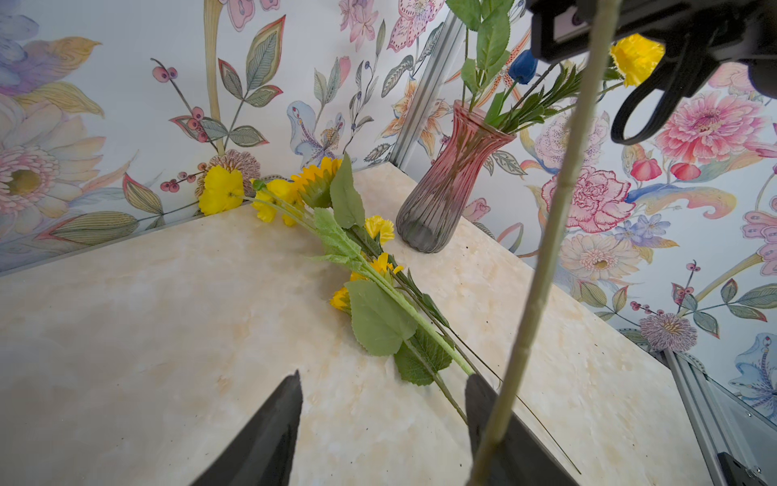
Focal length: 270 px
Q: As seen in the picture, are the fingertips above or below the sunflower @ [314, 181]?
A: The fingertips appear below the sunflower @ [314, 181] in the picture.
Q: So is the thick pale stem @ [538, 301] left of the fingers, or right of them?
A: My answer: right.
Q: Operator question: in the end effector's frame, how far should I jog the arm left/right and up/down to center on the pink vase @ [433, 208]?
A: The gripper should go 0.077m to the right and 0.071m down.
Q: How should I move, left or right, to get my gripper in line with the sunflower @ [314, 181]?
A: Confirmed: left.
